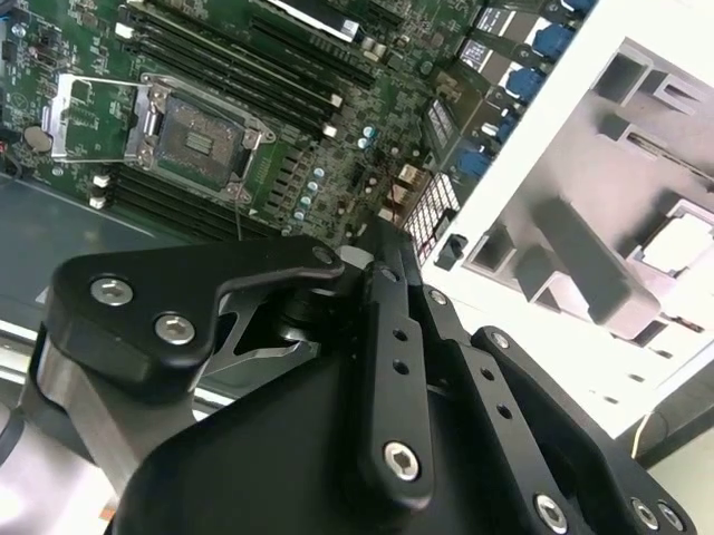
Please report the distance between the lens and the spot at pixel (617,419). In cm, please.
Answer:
about 51.1 centimeters
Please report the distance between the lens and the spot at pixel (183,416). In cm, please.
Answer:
about 7.1 centimeters
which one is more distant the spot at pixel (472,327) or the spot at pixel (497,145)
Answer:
the spot at pixel (472,327)
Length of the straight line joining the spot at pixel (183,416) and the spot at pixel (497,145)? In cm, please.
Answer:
about 18.9 centimeters
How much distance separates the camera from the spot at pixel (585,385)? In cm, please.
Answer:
about 48.6 centimeters
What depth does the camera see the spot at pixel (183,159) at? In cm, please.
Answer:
about 34.4 centimeters
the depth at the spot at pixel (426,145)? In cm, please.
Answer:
about 32.8 centimeters
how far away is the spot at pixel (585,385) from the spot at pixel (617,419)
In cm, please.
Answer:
about 7.5 centimeters
